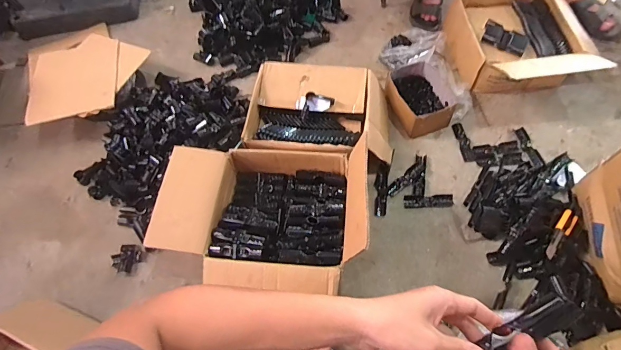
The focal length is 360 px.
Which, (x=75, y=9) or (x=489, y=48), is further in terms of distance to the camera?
(x=75, y=9)

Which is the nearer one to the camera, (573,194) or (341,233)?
(341,233)

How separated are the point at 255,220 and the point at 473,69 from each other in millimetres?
798

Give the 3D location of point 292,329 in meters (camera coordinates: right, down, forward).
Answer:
(-0.018, 0.156, 0.369)

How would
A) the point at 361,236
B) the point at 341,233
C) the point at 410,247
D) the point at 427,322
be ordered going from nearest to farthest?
the point at 427,322, the point at 361,236, the point at 341,233, the point at 410,247

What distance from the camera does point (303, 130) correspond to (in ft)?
3.396

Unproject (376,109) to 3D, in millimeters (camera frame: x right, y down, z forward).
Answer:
(183, -181, 1012)

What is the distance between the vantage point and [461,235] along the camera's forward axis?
932 millimetres

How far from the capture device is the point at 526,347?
0.329 m

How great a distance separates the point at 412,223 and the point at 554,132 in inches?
20.50

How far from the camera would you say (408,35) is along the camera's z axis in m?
1.249

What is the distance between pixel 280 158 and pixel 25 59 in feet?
3.507

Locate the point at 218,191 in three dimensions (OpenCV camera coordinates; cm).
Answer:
(-22.3, 4.1, 88.7)

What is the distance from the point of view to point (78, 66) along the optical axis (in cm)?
112.7

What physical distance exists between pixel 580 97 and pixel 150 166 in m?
1.286

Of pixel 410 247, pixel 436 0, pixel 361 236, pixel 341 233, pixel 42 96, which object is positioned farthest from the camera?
pixel 436 0

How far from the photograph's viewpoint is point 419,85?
1.140 metres

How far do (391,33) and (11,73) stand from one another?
1.337 meters

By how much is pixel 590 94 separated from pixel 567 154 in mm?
240

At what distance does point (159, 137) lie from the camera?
3.392ft

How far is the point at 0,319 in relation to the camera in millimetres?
899

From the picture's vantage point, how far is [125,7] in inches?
53.78

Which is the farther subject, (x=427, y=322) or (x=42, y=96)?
(x=42, y=96)
